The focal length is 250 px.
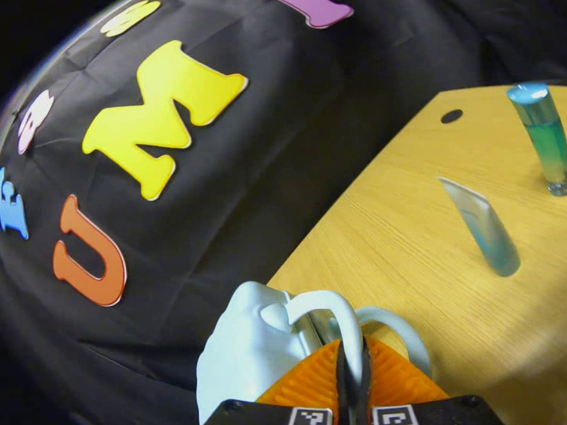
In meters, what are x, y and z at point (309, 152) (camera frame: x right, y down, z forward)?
(0.050, -0.150, 0.531)

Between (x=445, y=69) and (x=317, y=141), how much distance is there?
429 mm

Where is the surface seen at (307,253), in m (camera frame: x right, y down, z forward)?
(0.051, 0.102, 0.532)

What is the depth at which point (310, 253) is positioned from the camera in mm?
521

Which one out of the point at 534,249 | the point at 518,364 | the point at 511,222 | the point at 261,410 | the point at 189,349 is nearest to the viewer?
the point at 261,410

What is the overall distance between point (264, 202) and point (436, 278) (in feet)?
1.319

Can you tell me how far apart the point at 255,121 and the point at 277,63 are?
6.34 inches

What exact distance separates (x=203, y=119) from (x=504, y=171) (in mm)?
551

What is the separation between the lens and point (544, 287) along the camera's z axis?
0.114 meters

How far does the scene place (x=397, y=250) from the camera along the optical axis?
0.316 m

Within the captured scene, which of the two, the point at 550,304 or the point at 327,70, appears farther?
the point at 327,70

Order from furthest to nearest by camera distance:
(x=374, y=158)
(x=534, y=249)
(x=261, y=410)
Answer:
(x=374, y=158) → (x=534, y=249) → (x=261, y=410)

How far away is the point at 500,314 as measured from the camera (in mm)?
141

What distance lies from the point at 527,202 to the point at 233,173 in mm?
517

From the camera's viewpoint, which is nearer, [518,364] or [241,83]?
[518,364]

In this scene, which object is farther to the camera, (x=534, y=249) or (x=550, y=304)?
(x=534, y=249)

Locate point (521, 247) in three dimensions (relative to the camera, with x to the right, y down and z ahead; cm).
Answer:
(23.3, 3.4, 15.8)

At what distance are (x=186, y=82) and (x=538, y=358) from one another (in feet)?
2.391

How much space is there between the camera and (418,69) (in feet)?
1.576

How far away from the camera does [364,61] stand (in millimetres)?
472

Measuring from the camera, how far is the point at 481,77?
0.423m

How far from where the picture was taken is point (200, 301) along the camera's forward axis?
606mm

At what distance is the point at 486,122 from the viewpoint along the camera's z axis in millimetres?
309
